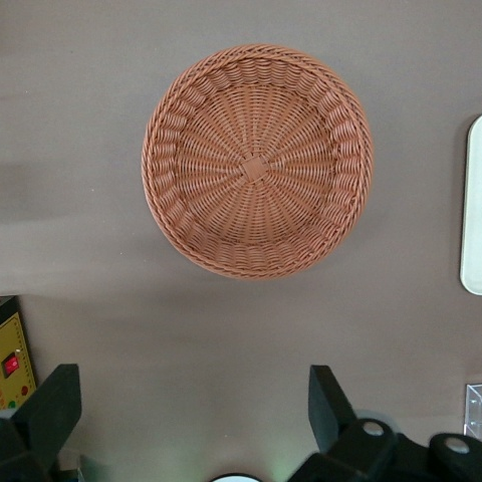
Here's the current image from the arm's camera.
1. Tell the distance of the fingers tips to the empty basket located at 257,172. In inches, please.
16.1
